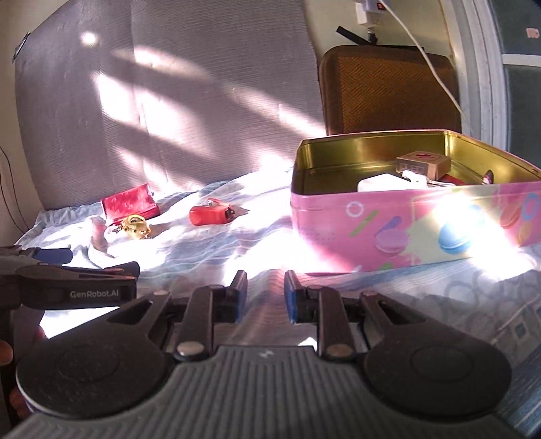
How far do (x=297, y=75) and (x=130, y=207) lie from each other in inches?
14.87

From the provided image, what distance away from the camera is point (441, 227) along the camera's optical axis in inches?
5.94

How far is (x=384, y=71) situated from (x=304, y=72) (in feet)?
0.525

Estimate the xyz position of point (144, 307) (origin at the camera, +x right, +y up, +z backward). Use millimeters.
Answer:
(-42, -31, -74)

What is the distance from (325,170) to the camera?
42.8 cm

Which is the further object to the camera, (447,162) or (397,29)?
(397,29)

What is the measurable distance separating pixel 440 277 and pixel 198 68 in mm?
470

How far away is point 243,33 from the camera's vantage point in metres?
0.359

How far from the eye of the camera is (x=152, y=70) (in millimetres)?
369

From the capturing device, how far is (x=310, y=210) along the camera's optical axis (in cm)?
17.1

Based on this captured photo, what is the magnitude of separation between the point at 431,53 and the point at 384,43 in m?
0.121

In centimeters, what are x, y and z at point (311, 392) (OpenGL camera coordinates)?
(0.9, -3.7, -4.2)

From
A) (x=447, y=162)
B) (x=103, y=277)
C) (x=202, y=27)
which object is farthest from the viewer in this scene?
(x=202, y=27)

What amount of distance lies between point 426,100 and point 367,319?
0.522m

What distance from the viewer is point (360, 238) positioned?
0.558 feet

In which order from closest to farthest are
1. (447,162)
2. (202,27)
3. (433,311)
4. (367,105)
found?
(433,311) → (447,162) → (202,27) → (367,105)

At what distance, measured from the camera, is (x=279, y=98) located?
0.422m

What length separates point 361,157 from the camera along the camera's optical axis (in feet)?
1.348

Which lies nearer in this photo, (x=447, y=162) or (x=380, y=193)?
(x=380, y=193)

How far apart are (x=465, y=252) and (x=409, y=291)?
68mm

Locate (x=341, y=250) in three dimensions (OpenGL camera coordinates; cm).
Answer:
(5.6, -2.5, -17.8)

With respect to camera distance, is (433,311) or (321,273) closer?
(433,311)

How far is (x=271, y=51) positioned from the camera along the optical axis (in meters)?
0.380
